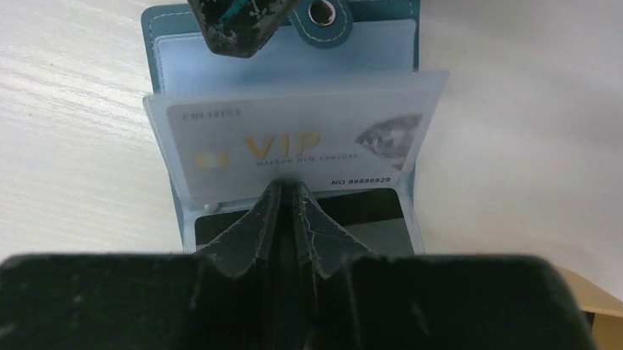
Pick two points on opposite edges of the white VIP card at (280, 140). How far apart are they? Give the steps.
Actual size ≈ 10.0 cm
Edge pixels: (162, 150), (427, 128)
Size in the image = √((427 − 162)² + (150 − 128)²) = 266 px
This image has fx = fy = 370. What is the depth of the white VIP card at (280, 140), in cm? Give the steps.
Depth = focal length × actual size ÷ size in the image = 370 × 10.0 ÷ 266 = 13.9 cm
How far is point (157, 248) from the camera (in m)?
0.16
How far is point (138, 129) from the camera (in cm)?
14.4
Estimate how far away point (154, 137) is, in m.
0.15
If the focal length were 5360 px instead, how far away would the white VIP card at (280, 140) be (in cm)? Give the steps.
Depth = focal length × actual size ÷ size in the image = 5360 × 10.0 ÷ 266 = 201.5 cm
